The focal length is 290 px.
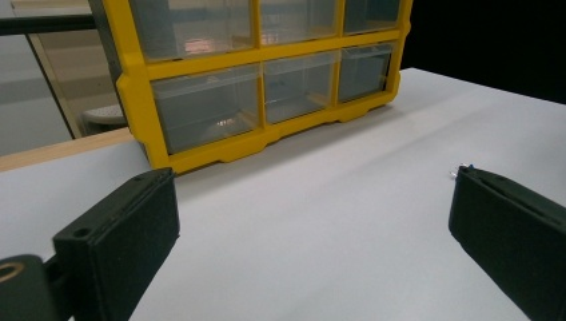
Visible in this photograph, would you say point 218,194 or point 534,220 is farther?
point 218,194

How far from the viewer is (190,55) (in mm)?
280

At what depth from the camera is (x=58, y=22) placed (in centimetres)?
89.3

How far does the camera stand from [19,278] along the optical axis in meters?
0.051

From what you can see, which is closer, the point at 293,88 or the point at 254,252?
the point at 254,252

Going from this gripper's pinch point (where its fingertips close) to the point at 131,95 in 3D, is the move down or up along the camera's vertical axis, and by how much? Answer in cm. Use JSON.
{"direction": "up", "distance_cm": 6.4}

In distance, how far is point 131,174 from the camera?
0.328 m

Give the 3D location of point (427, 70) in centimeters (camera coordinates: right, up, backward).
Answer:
(53.6, 33.6, -107.0)

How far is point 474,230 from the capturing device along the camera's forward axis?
0.082 metres

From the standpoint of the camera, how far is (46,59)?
1115 millimetres

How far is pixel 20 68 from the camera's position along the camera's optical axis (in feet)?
3.644

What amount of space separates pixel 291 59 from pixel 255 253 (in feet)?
0.733

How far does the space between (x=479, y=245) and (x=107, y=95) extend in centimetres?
150.3

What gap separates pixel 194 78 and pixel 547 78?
0.962m

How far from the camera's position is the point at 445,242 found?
0.782 feet

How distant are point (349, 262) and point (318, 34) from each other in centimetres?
27.0

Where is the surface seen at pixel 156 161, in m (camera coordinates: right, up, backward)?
(-0.128, 0.000, -0.293)

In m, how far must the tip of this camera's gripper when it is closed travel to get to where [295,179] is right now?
0.203

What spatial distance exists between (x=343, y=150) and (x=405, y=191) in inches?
3.86

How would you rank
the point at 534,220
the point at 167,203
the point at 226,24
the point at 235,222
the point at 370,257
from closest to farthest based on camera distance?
the point at 534,220 → the point at 167,203 → the point at 370,257 → the point at 235,222 → the point at 226,24

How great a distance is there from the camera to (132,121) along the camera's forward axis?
26.2 centimetres

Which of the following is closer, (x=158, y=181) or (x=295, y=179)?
(x=158, y=181)

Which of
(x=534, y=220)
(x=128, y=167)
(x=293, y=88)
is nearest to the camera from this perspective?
(x=534, y=220)

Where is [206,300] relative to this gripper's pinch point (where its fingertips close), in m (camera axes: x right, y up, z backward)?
(-0.063, -0.089, -0.086)

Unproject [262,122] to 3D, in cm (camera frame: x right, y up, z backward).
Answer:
(-2.6, 4.8, -35.9)

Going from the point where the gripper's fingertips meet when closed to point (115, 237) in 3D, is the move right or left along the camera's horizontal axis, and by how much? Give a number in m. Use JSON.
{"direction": "left", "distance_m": 0.046}

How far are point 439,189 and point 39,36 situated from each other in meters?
1.417
